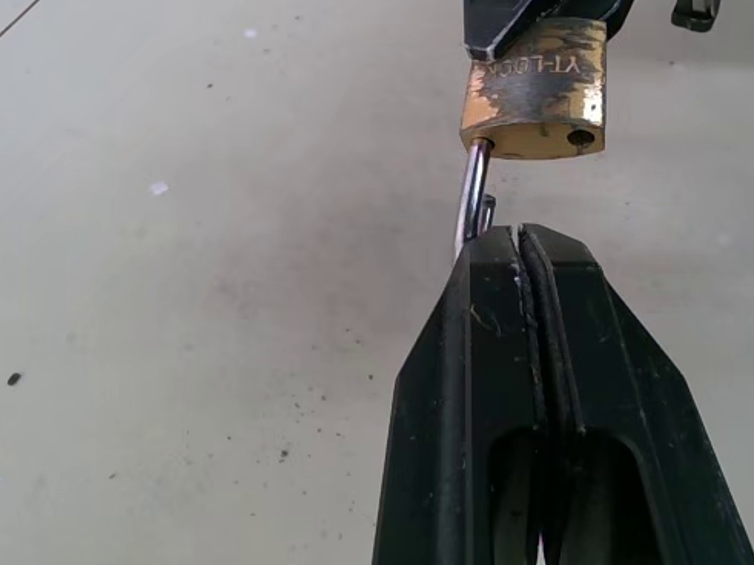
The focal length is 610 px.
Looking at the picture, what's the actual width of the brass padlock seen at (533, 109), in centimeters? 2.4 cm
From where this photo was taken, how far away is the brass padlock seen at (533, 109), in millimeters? 102 mm
